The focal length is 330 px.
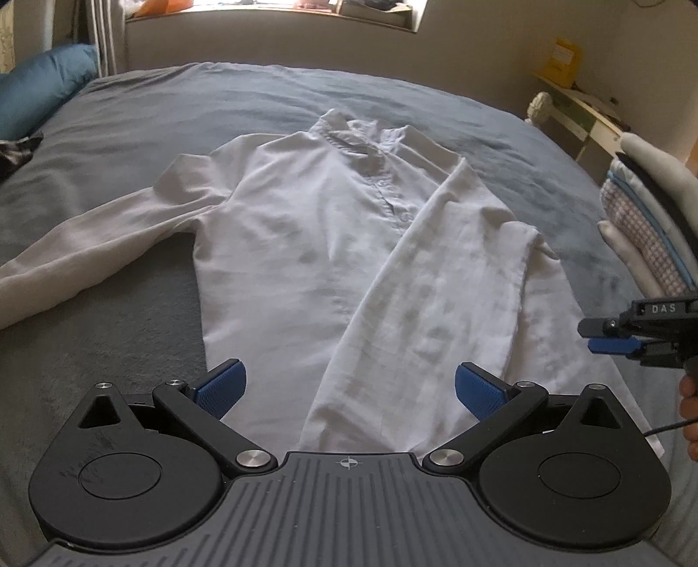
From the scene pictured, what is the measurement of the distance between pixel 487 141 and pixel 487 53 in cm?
112.2

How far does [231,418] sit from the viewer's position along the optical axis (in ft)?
0.633

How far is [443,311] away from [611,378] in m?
0.234

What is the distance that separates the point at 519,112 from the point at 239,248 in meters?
1.821

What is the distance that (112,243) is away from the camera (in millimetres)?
234

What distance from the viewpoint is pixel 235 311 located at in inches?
9.56

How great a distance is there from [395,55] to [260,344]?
154.4cm

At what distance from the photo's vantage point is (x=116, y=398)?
0.076 meters

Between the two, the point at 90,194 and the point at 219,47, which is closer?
the point at 90,194

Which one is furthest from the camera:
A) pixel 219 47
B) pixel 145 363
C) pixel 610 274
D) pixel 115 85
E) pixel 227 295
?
pixel 219 47

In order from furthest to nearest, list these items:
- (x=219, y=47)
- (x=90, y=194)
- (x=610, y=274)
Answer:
(x=219, y=47), (x=610, y=274), (x=90, y=194)

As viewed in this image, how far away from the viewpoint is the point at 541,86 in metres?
1.283

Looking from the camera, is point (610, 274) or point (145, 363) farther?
point (610, 274)

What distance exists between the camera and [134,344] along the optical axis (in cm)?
20.9

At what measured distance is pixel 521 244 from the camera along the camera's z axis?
0.364 metres

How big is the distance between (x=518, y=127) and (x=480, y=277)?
2.529 ft

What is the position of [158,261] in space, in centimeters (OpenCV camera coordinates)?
(-17.6, -2.5, 25.9)

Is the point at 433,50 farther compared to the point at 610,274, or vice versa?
the point at 433,50

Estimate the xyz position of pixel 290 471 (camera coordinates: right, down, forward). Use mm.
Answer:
(-13, 39, 60)

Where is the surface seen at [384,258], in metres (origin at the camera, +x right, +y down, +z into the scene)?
(0.032, -0.029, 0.315)

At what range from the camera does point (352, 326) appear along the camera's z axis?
0.255 metres

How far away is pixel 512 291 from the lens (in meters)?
0.313

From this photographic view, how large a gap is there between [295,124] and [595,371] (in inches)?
21.49
